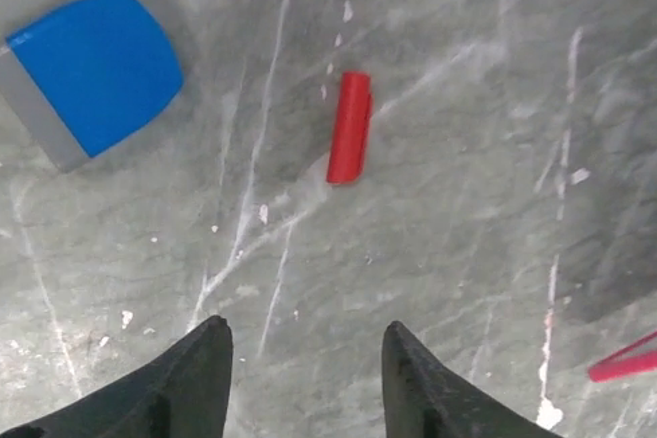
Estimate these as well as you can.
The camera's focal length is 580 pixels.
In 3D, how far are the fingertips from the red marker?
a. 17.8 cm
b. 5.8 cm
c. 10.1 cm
c. 10.1 cm
